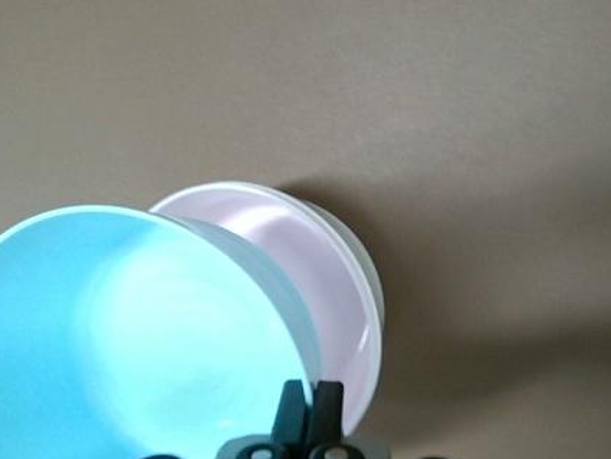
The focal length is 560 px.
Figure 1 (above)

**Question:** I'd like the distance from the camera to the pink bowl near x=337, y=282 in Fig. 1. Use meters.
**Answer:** 0.244 metres.

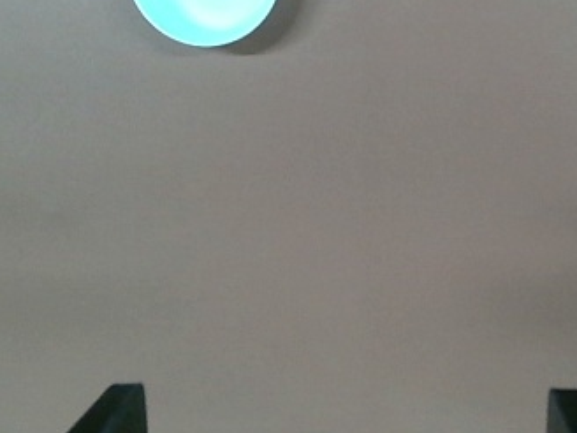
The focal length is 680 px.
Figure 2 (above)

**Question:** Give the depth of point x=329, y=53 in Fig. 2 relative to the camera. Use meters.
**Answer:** 0.558 metres.

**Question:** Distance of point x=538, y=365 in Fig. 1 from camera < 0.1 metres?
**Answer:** No.

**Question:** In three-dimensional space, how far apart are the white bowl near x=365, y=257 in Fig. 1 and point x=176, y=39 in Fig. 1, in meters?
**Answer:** 0.142 metres.

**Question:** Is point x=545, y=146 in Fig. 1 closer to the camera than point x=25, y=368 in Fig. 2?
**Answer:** Yes.

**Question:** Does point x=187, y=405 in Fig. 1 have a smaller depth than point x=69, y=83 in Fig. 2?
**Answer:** Yes.

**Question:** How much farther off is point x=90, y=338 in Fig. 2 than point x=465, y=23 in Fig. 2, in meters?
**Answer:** 0.130 metres.

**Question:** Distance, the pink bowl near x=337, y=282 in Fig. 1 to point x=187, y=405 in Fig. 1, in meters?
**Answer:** 0.079 metres.

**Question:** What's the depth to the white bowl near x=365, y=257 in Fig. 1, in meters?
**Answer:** 0.247 metres.

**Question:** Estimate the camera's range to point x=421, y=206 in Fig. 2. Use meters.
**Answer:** 0.575 metres.

